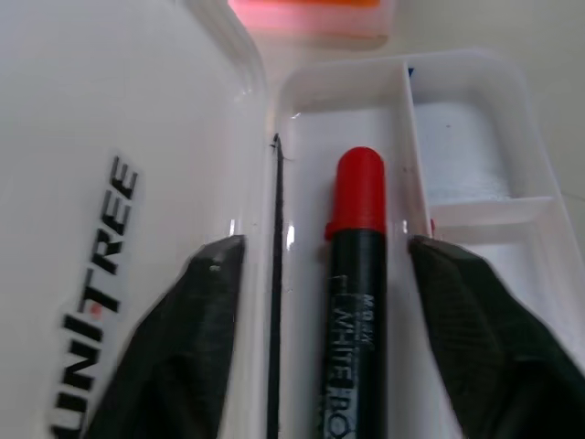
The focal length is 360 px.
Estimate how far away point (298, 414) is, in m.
0.10
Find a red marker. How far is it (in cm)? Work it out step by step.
Location: (352, 392)
Opposite edges: (328, 292), (384, 294)
Apparent size = √((384 − 328)² + (294 − 292)²) = 56 px
Real size ≈ 1.5 cm
Depth = focal length × real size / apparent size = 360 × 1.5 / 56 = 9.6 cm
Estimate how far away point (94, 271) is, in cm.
7.1
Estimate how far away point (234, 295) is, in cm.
9.7
